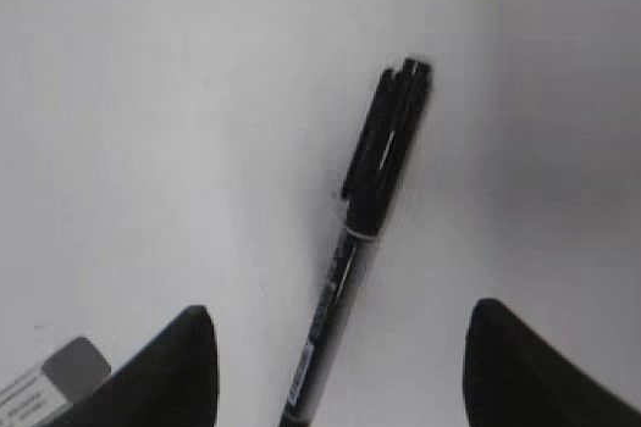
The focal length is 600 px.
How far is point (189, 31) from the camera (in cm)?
16.4
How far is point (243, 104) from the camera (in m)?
0.169
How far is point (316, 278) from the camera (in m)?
0.182
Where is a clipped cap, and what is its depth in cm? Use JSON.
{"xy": [381, 175], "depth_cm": 16.4}
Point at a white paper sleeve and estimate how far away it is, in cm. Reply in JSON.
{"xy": [31, 397], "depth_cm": 18.1}
